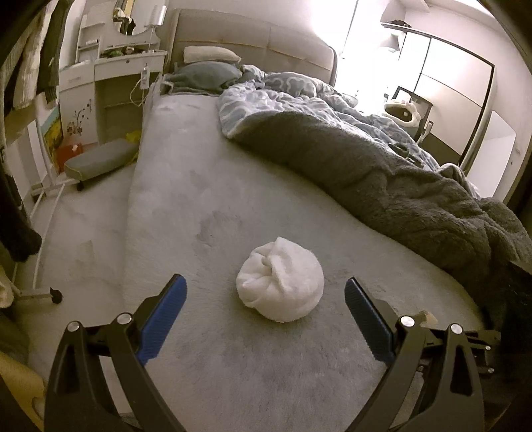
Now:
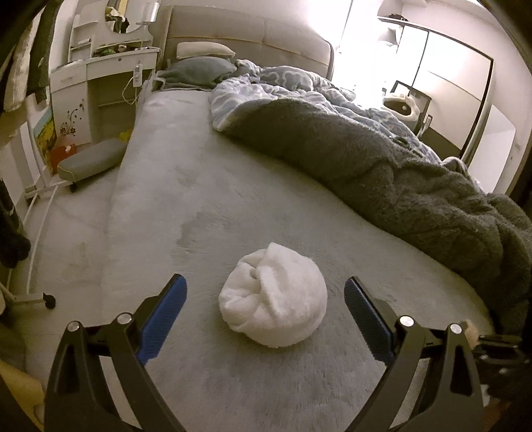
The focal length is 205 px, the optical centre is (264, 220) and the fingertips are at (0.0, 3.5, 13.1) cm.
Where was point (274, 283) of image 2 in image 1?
[281, 267]
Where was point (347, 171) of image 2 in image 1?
[345, 178]
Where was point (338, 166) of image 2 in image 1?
[337, 173]
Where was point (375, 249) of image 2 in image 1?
[368, 246]
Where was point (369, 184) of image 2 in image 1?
[364, 190]
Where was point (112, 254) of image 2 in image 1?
[136, 246]
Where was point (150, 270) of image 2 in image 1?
[173, 262]
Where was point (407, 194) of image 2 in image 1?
[399, 199]
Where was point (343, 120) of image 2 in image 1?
[342, 132]
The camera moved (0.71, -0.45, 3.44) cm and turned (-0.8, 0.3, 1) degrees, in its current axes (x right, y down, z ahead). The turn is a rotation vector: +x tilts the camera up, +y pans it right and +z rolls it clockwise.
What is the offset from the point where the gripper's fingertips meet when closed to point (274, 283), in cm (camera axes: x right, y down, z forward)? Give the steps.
Match in image 1: (281, 267)
Lens distortion: too large to triangulate
Estimated depth ≈ 11.7 cm
Right of the camera = (x − centre x) × depth ÷ focal length = (274 − 264) × 11.7 ÷ 205 = 0.6 cm
Down from the camera = (y − centre y) × depth ÷ focal length = (283 − 220) × 11.7 ÷ 205 = 3.6 cm
Offset = (right, down, depth) − fingertips = (0.6, 3.6, 11.7) − (0.0, 3.5, 13.1) = (0.6, 0.1, -1.4) cm
If I closed now, would that point be between the fingertips? yes
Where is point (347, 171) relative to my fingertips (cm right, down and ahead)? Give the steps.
Match in image 1: (345, 178)
Lens distortion: small
Without the rotation = (345, 178) rotated by (0.8, -0.3, -1) degrees = (343, 174)
Shift in x = 343 − 347 = -4 px, too small to triangulate
Estimated depth ≈ 25.0 cm
Right of the camera ≈ 11.1 cm
Down from the camera ≈ -6.4 cm
Offset = (right, down, depth) − fingertips = (11.1, -6.4, 25.0) − (0.0, 3.5, 13.1) = (11.1, -9.9, 11.9) cm
If I closed now, would that point be between the fingertips? no
